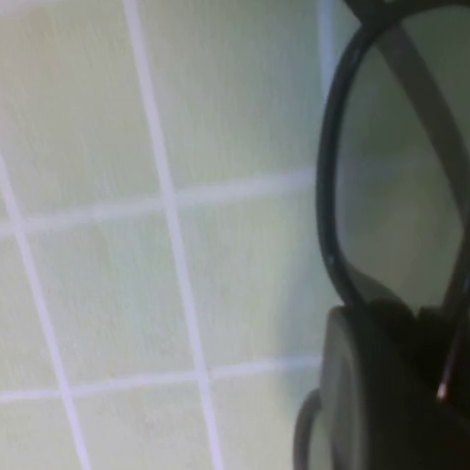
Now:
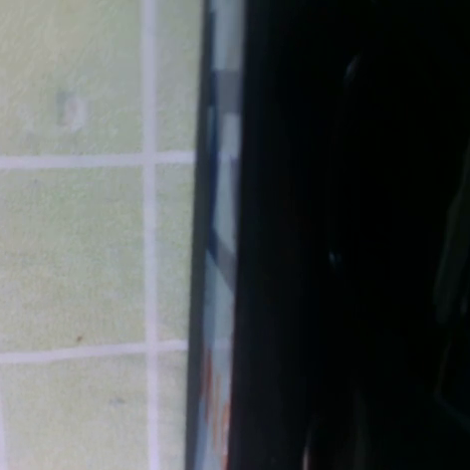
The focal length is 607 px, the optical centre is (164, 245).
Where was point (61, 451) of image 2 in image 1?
out of view
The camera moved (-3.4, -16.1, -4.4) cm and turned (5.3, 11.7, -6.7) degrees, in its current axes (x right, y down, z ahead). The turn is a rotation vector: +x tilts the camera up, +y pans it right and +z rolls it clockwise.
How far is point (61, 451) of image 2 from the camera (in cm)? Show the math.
In image 1: out of view, so can't triangulate
Estimated depth ≈ 15.9 cm
